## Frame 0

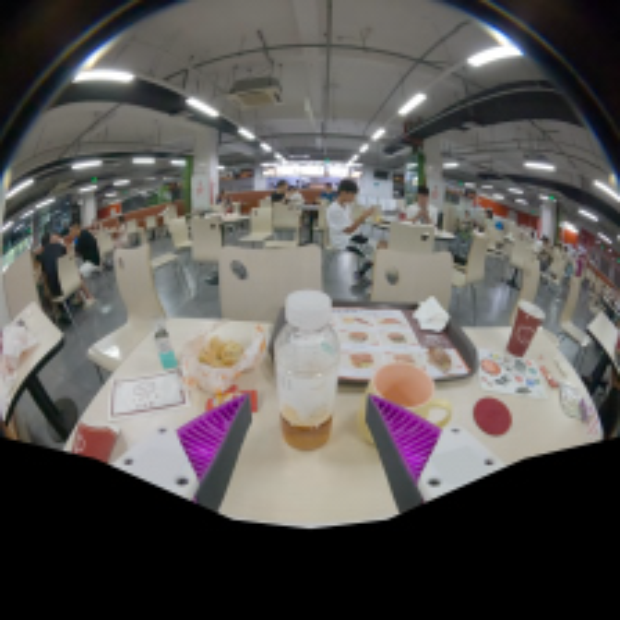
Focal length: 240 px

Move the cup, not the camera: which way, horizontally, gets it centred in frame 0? Left.
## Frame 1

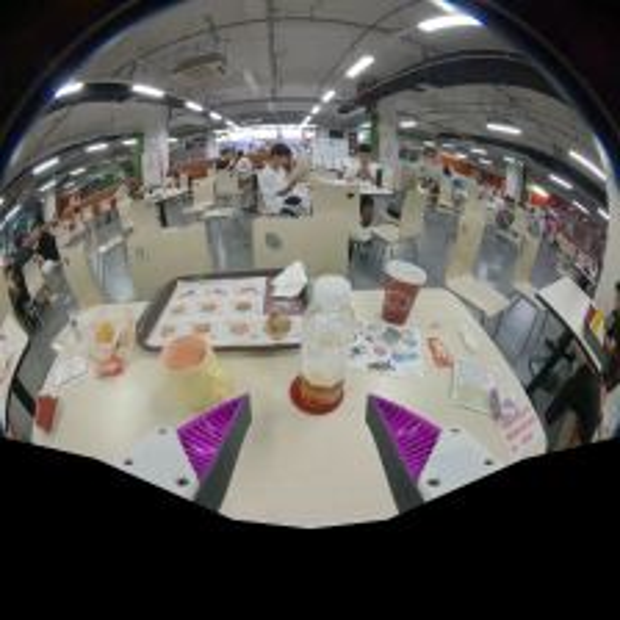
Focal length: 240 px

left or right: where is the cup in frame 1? Left.
